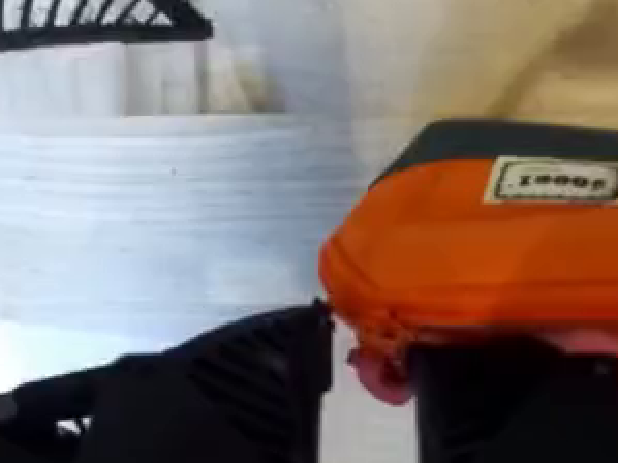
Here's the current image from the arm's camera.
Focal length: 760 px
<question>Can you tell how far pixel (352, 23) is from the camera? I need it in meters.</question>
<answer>About 0.264m</answer>
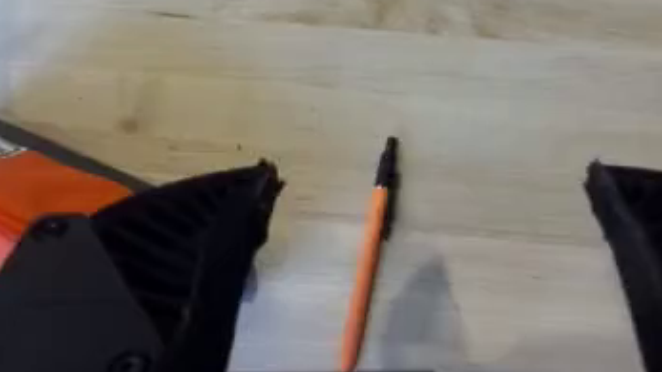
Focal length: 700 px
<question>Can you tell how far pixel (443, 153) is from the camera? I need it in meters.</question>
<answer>About 0.452m</answer>
